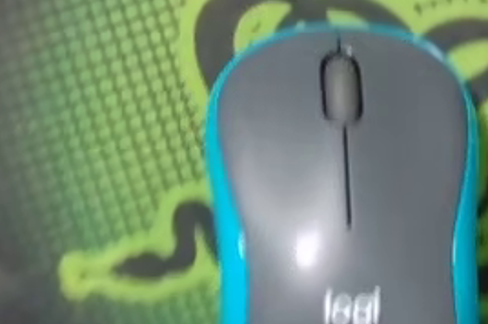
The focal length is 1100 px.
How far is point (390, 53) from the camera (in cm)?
23.8
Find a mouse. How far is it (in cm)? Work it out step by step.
Pixel: (339, 128)
Endpoints: (216, 245), (476, 242)
Span in the image = √((476 − 216)² + (245 − 242)²) = 260 px
Physical span ≈ 5.3 cm
Depth = focal length × physical span ÷ span in the image = 1100 × 5.3 ÷ 260 = 22.4 cm
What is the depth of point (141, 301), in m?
0.252
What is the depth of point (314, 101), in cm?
22.9
